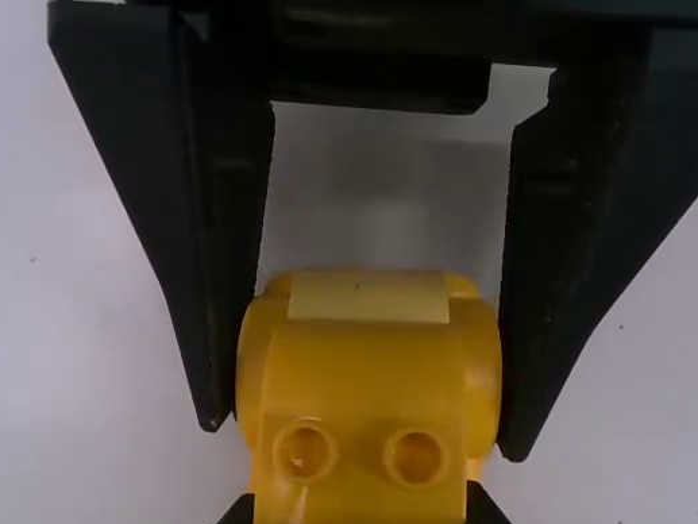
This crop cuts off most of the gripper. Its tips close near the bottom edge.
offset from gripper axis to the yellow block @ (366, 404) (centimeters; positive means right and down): 0.3, -2.7
